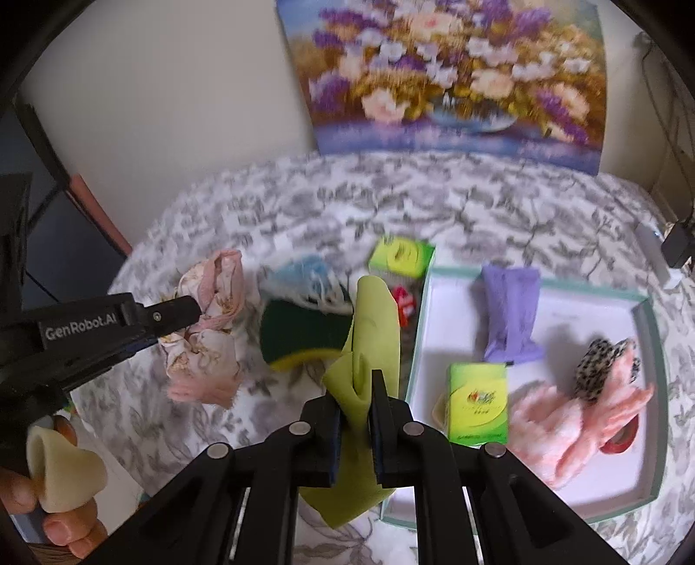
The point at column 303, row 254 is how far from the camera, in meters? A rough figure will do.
roughly 0.35 metres
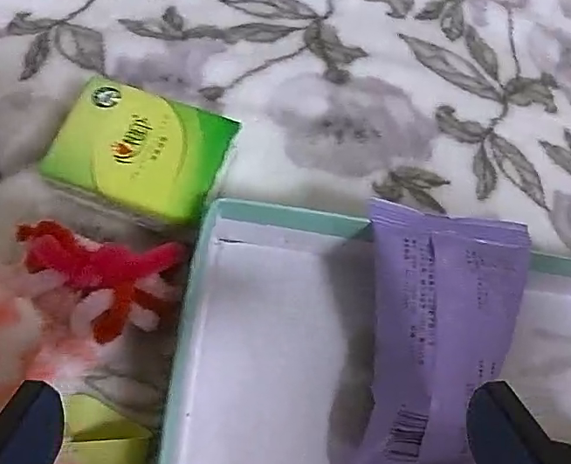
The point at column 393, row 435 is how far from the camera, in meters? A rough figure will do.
roughly 0.16 metres
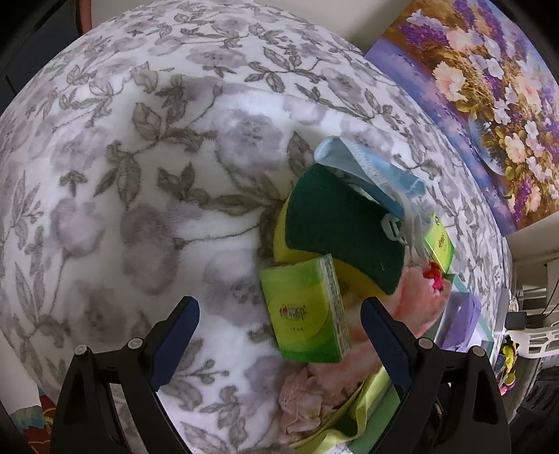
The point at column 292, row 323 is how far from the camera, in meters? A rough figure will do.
roughly 0.12 metres
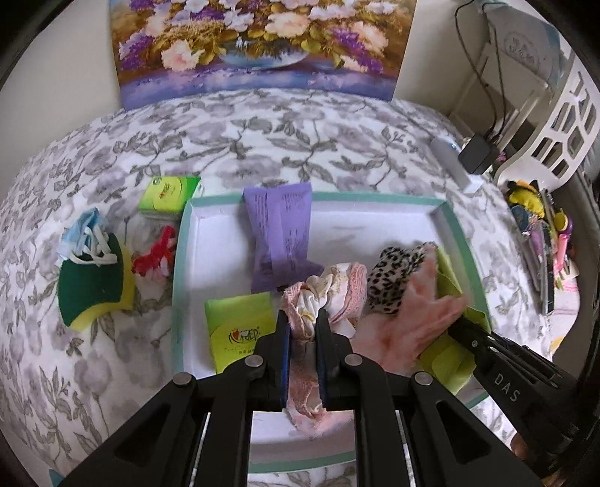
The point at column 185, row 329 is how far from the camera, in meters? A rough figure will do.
roughly 0.17 metres
